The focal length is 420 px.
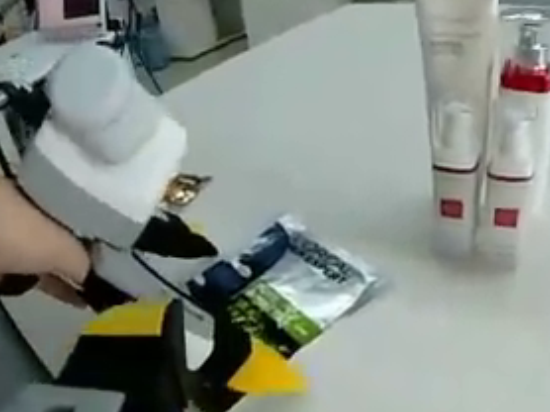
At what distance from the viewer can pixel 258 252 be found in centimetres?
33.9

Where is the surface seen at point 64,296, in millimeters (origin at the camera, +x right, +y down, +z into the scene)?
(-123, 57, 216)

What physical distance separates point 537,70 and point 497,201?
0.290 feet

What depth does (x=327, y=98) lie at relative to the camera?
1.874 ft

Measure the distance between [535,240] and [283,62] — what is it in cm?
60.0

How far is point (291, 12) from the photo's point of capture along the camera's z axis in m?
2.730

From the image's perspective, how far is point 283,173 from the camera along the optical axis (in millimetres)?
434

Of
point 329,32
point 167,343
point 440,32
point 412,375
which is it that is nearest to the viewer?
point 167,343

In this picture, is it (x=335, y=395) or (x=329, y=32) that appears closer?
(x=335, y=395)

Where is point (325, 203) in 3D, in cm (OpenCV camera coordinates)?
(4.5, -0.3, 37.7)

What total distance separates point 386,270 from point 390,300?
29 millimetres

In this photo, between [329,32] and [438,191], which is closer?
[438,191]

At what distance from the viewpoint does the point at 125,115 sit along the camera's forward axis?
16.0 centimetres

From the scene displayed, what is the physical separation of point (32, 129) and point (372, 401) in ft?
0.700

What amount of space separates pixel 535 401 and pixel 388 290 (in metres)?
0.126

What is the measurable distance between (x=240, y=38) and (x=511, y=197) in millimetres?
4052

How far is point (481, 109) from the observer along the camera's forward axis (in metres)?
0.253

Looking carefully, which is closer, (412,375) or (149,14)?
(412,375)

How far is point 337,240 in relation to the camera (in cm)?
33.2

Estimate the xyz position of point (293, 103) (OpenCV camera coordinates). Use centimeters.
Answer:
(2.5, -14.4, 57.9)

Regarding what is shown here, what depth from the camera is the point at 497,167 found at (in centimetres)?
21.4

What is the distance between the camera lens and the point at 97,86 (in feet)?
0.500

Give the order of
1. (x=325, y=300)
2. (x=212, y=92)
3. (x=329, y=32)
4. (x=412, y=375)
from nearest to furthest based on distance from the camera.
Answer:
(x=412, y=375), (x=325, y=300), (x=212, y=92), (x=329, y=32)
